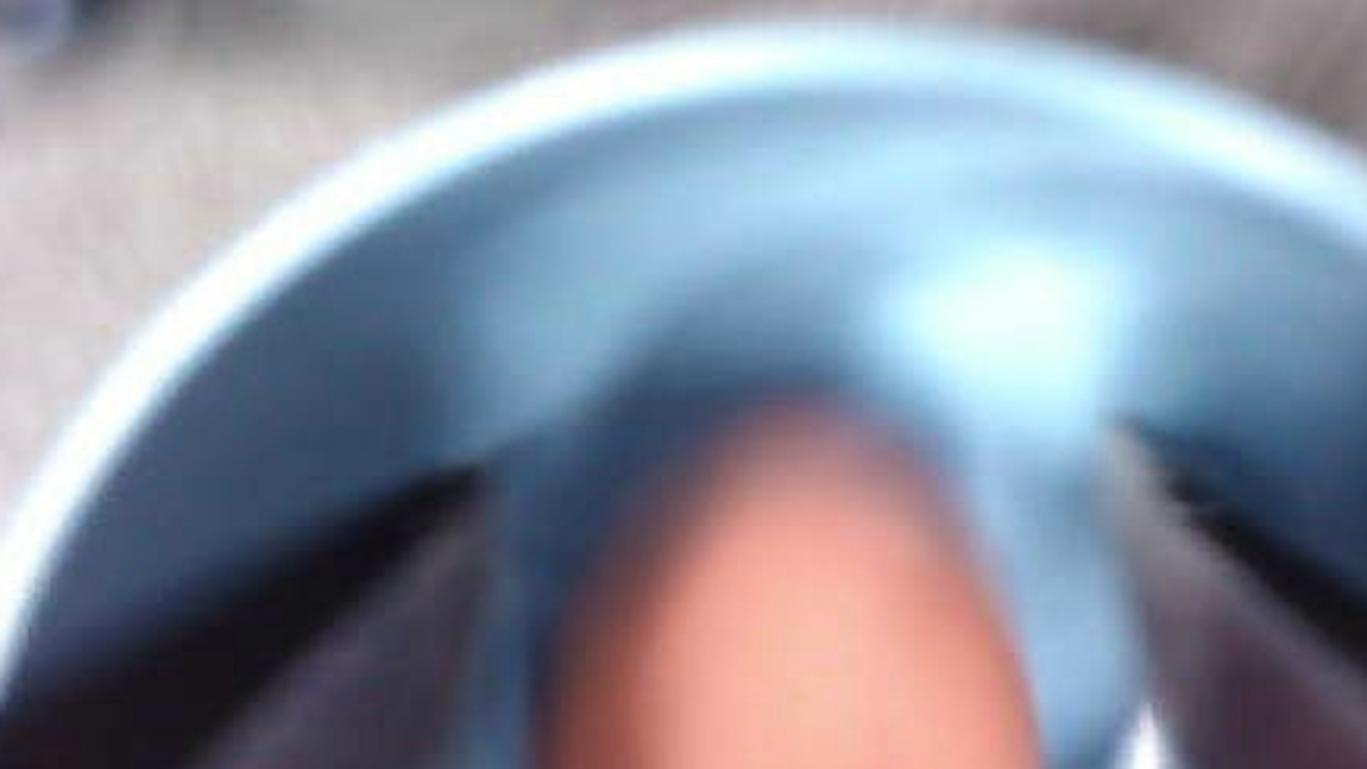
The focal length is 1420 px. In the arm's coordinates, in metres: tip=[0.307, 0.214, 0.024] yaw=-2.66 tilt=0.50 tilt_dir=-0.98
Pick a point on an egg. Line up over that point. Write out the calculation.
Egg: at (782, 694)
Going straight down, the gripper lands at: (811, 494)
Error right in the image ~ 0.000 m
Error up in the image ~ -0.013 m
Image right, in the arm's axes = (cos(yaw), sin(yaw)) = (cos(-2.66), sin(-2.66)) = (-0.886, -0.463)
Image up, in the arm's axes = (-sin(yaw), cos(yaw)) = (0.463, -0.886)
Move = error right * image right + error up * image up = 0.000 * (-0.886, -0.463) + (-0.013) * (0.463, -0.886) = (-0.006, 0.012) m
Target = tip + move = (0.307, 0.214) + (-0.006, 0.012) = (0.301, 0.226) m
Length of the move = sqrt((-0.006)**2 + 0.012**2) = 0.013 m
Lined up before the move (within 0.02 m)? 0.013 < 0.02, so yes
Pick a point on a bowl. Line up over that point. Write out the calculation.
Bowl: at (288, 414)
Going straight down, the gripper lands at: (811, 494)
Error right in the image ~ -0.037 m
Error up in the image ~ 0.007 m
Image right, in the arm's axes = (cos(yaw), sin(yaw)) = (cos(-2.66), sin(-2.66)) = (-0.886, -0.463)
Image up, in the arm's axes = (-sin(yaw), cos(yaw)) = (0.463, -0.886)
Move = error right * image right + error up * image up = -0.037 * (-0.886, -0.463) + 0.007 * (0.463, -0.886) = (0.036, 0.011) m
Target = tip + move = (0.307, 0.214) + (0.036, 0.011) = (0.343, 0.225) m
Length of the move = sqrt(0.036**2 + 0.011**2) = 0.038 m
Lined up before the move (within 0.02 m)? 0.038 >= 0.02, so no
